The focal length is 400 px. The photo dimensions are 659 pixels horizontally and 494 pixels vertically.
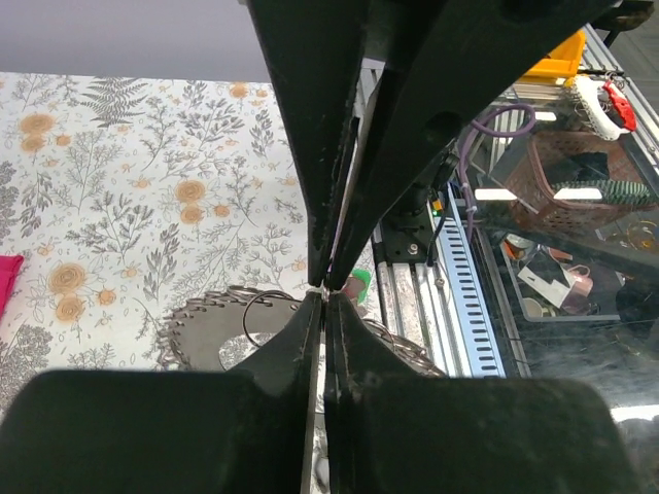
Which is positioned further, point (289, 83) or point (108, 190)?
point (108, 190)

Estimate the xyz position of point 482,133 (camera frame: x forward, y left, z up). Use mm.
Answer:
(671, -253, 201)

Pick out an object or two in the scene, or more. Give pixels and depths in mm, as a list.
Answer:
- flowered table (125, 185): 540 mm

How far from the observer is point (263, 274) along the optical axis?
0.491m

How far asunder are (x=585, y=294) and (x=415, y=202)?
25.9 centimetres

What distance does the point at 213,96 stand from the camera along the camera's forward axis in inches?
25.83

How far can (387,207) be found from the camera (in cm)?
10.6

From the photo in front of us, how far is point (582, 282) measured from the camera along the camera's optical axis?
539 mm

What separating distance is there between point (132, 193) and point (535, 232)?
567 mm

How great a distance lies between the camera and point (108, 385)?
33 mm

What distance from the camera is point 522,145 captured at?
0.674 meters

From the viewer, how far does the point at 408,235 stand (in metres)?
0.533

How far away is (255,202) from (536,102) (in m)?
0.569

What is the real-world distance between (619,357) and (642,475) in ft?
0.425

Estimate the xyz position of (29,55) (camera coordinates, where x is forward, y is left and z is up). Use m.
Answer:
(0.665, 0.508, 0.331)

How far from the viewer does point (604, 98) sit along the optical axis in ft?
2.420

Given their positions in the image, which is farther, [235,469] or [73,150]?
[73,150]

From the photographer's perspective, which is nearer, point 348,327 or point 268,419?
point 268,419
